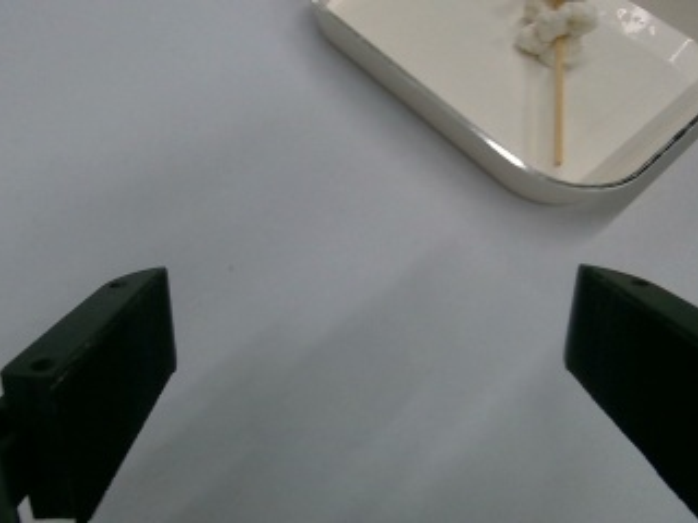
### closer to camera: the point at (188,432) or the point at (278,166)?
The point at (188,432)

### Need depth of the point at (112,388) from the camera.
Roughly 0.070 m

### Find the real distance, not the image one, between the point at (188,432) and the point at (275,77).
Roughly 0.134 m

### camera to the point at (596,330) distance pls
Roughly 0.091 m

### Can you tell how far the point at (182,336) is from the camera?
Roughly 0.130 m

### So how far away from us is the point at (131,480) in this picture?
Roughly 0.111 m

